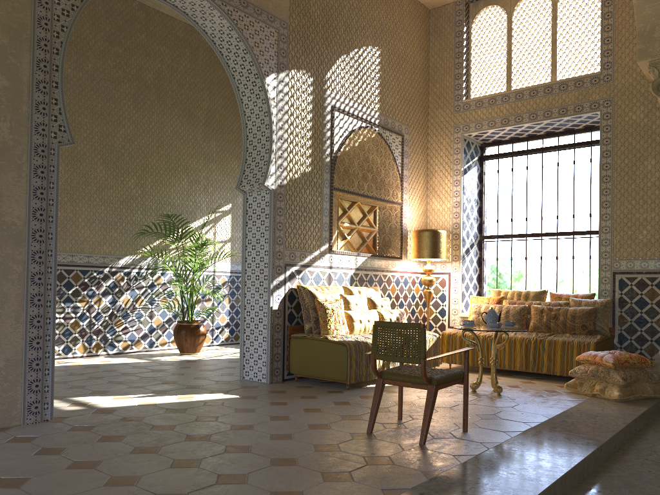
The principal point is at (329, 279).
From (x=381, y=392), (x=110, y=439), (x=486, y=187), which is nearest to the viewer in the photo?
(x=110, y=439)

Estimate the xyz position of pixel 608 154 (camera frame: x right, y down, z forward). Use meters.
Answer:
(5.20, -2.33, 10.66)

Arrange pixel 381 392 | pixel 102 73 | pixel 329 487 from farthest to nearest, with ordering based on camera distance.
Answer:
pixel 102 73 → pixel 381 392 → pixel 329 487

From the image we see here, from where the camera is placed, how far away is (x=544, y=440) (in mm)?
5943

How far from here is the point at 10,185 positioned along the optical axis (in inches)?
240

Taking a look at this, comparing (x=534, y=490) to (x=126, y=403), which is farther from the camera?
(x=126, y=403)

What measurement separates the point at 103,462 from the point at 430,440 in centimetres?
313

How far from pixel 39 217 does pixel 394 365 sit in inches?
226

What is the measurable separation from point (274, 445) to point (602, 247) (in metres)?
7.94

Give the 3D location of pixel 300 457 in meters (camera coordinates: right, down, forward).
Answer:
(-0.27, 1.62, 5.18)

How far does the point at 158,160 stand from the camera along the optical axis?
13376 mm

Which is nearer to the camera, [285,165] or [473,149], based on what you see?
[285,165]

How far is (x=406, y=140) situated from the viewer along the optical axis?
12.3 m

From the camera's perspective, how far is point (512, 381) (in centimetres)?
974

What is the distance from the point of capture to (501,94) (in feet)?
39.3

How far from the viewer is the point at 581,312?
10.2m

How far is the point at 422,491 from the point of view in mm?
4373

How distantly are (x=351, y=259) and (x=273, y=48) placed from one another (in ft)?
12.9

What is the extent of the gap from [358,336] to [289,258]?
5.68 ft

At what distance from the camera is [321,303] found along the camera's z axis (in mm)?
9124

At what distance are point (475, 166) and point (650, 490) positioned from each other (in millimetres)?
9198

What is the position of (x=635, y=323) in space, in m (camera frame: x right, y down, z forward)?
(5.52, 0.79, 10.32)

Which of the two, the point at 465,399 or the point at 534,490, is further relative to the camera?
the point at 465,399
